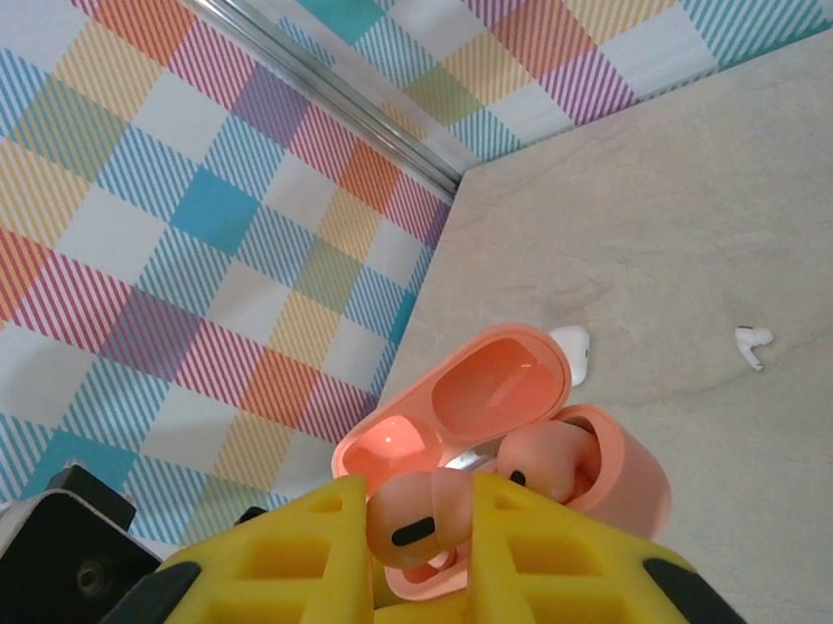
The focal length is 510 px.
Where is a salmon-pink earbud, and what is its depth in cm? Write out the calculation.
Position in the image: (421, 510)
Edge pixels: (419, 472), (419, 564)
Span in the image = 564 - 472 = 92 px
Physical span ≈ 1.5 cm
Depth = focal length * physical span / span in the image = 510 * 1.5 / 92 = 8.3 cm
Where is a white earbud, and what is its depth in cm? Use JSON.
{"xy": [750, 337], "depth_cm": 35.9}
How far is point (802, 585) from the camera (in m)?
0.29
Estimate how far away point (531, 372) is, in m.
0.10
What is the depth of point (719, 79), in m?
0.50
